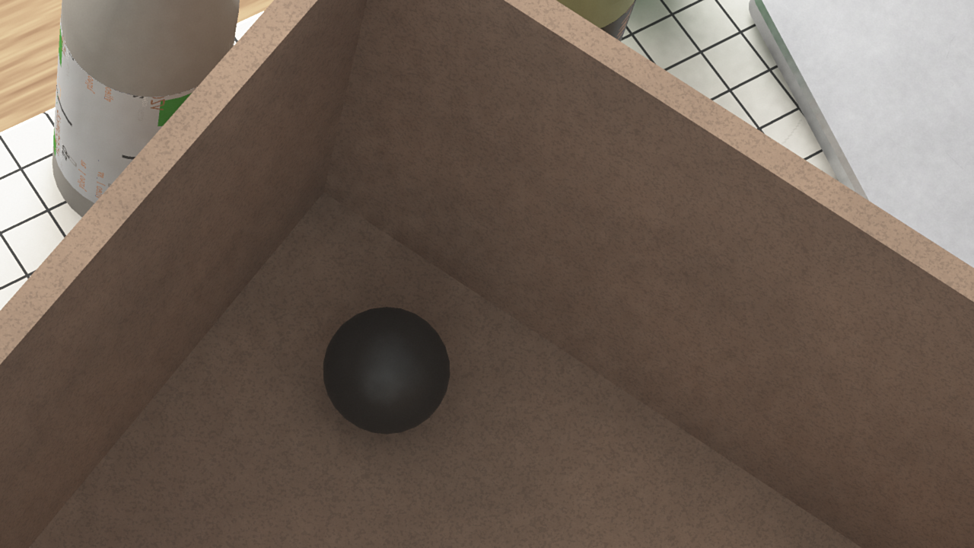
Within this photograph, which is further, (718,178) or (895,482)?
(895,482)

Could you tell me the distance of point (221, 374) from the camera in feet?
3.286

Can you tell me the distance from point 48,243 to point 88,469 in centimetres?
9.2

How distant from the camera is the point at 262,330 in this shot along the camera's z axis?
1.012 m

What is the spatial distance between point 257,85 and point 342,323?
6.35 inches

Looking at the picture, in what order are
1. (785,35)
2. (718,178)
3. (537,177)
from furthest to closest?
(785,35), (537,177), (718,178)

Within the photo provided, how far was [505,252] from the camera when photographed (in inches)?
39.38

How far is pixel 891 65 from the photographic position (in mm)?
1097

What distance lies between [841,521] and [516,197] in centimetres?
16.1

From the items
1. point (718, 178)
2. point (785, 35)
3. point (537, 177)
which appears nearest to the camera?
point (718, 178)

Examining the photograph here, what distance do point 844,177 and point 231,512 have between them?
26.4 cm

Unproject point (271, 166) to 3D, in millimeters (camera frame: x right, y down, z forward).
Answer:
(-70, -35, 950)

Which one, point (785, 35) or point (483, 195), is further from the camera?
point (785, 35)

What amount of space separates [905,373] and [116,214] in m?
0.254

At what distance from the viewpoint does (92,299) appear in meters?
0.852

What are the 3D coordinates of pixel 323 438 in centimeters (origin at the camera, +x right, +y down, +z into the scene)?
(-5.6, 5.6, 99.7)

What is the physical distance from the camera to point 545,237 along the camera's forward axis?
0.978 meters

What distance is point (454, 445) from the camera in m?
1.003

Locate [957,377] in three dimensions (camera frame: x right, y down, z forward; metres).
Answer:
(0.145, 0.032, 0.901)

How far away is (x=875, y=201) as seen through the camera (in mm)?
1067

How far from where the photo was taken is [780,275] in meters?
0.915

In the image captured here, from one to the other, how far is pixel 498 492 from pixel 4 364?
23.7cm
